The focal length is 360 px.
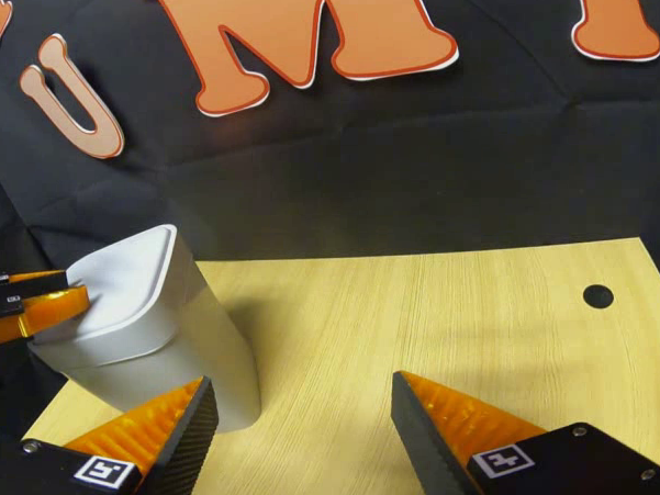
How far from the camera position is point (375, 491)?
326mm

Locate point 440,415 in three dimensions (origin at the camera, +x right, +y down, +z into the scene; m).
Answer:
(0.042, 0.069, 0.112)

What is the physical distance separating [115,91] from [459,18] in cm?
56.1

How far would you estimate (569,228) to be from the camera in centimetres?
53.0

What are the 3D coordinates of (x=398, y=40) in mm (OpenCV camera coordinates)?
(96, -299, 379)

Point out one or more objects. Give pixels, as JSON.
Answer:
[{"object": "white bin", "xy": [156, 344]}]

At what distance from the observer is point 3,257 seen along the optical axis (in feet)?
2.698

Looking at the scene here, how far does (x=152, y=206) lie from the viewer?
0.687 m

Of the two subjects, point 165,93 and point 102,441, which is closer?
point 102,441

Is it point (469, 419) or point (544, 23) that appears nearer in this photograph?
point (469, 419)

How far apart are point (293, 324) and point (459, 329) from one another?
0.269 m

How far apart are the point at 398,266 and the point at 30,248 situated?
4.027 ft

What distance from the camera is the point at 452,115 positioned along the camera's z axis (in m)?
0.445

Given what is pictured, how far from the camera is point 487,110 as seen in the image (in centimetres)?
42.5

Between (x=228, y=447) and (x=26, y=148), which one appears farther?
(x=26, y=148)

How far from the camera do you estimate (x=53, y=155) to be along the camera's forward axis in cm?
63.3

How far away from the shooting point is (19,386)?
29.47 inches

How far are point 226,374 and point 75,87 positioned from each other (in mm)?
643
